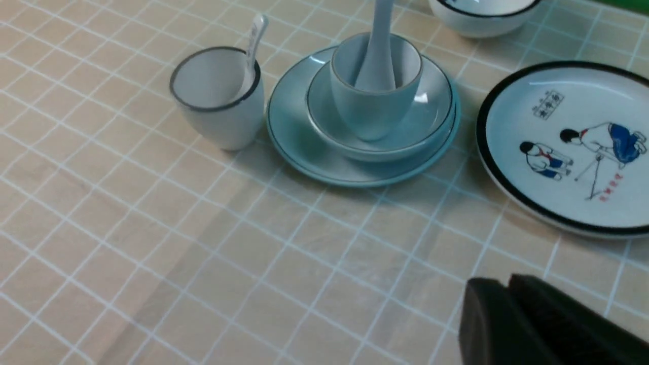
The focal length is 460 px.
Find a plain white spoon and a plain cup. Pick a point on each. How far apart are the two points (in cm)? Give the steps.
Plain white spoon: at (375, 80), depth ≈ 39.2 cm
Plain cup: at (224, 115), depth ≈ 37.7 cm
Difference in the image plane ≈ 12.9 cm
Depth difference = 39.2 − 37.7 = 1.5 cm
Straight-line distance = √(difference in the image plane² + depth difference²) = √(12.9² + 1.5²) = 13.0 cm
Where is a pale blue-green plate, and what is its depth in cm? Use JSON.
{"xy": [314, 158], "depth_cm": 42.2}
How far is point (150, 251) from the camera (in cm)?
39.3
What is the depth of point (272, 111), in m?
0.444
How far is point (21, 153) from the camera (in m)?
0.460
